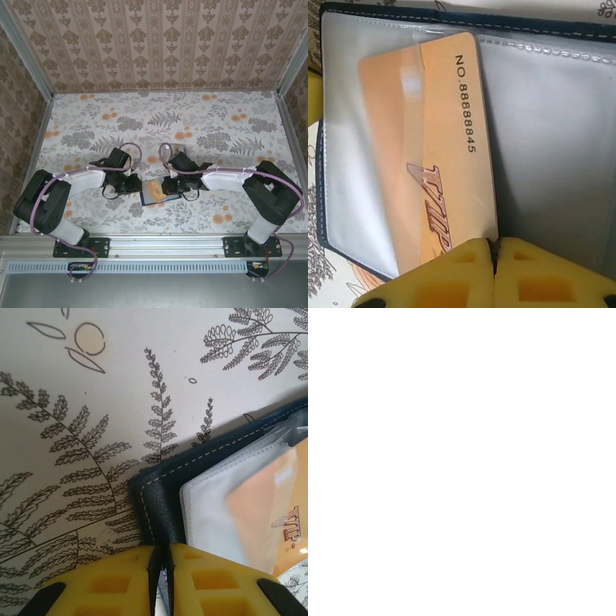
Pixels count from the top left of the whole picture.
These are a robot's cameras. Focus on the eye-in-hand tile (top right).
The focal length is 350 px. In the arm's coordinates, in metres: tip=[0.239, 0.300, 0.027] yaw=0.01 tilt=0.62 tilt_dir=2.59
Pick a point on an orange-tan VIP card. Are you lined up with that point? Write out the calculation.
Orange-tan VIP card: pixel (434, 151)
Going straight down, the gripper lands at: (514, 239)
Gap right in the image ≈ -0.023 m
Gap up in the image ≈ 0.026 m
Image right, in the arm's axes = (cos(yaw), sin(yaw)) = (cos(0.01), sin(0.01)) = (1.000, 0.010)
Image up, in the arm's axes = (-sin(yaw), cos(yaw)) = (-0.010, 1.000)
Move = gap right * image right + gap up * image up = -0.023 * (1.000, 0.010) + 0.026 * (-0.010, 1.000) = (-0.023, 0.026) m
New position = tip + move = (0.239, 0.300) + (-0.023, 0.026) = (0.216, 0.326) m
Distance to move = sqrt((-0.023)^2 + 0.026^2) = 0.035 m
Lined up (within 0.02 m)? 0.035 >= 0.02, so no
